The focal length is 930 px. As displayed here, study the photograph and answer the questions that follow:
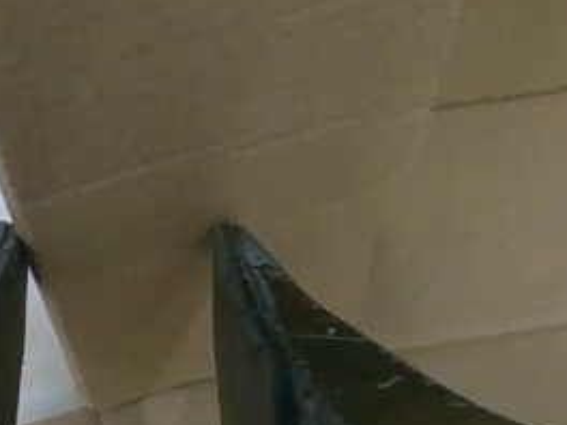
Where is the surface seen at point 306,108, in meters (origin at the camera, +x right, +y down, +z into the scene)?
(0.003, -0.014, 0.127)

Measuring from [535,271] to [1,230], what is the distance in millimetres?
136

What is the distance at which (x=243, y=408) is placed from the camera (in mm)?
110

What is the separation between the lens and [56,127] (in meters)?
0.113

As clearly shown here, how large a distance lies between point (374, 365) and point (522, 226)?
145 mm

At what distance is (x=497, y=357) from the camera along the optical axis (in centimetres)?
22.0

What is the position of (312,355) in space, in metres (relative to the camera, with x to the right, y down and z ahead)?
(0.002, 0.014, 0.096)

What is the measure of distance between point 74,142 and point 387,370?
0.049 meters

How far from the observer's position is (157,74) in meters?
0.110

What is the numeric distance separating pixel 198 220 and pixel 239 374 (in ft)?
0.127

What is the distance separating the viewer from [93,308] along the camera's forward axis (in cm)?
16.1

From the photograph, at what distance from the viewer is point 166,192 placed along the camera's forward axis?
134mm

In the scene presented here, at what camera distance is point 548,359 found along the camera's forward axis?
0.220m

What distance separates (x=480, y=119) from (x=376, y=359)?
0.506 ft

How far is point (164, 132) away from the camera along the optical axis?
0.120m

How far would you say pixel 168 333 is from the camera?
18.3cm

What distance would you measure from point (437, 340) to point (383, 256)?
2.2 centimetres

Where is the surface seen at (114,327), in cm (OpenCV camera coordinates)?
(-3.2, 2.1, 17.2)
